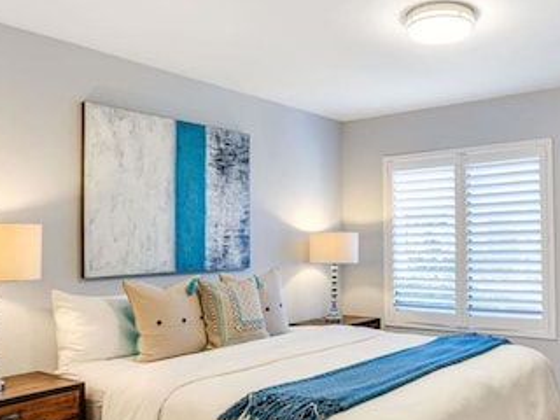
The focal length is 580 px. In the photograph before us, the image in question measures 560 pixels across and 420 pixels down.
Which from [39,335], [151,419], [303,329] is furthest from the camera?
[303,329]

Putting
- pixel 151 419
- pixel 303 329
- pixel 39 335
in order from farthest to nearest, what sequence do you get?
pixel 303 329 → pixel 39 335 → pixel 151 419

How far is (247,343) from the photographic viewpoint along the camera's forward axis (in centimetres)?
360

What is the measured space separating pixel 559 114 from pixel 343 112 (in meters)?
1.93

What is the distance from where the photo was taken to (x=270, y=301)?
160 inches

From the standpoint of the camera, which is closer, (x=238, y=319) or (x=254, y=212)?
(x=238, y=319)

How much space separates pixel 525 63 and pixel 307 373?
254cm

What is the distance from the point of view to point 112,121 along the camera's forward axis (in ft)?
12.7

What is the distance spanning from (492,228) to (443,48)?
1.72 meters

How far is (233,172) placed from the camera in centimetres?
458

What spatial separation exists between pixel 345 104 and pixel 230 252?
1649 mm

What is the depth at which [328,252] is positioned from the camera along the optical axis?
4.95 m

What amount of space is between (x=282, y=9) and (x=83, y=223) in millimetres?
1756

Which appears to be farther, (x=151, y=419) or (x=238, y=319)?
(x=238, y=319)

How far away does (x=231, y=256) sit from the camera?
4.54 m

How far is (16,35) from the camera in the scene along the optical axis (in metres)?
3.54

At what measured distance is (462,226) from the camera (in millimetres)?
4782

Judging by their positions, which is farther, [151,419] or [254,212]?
[254,212]

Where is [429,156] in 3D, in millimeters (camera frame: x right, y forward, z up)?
(1342, 5045, 480)

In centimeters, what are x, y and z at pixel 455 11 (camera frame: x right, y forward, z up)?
(89, 284, 100)

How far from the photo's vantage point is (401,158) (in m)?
5.25

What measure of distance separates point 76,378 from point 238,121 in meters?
2.34

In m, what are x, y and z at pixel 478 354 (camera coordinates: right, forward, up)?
(1.11, 3.08, -0.81)
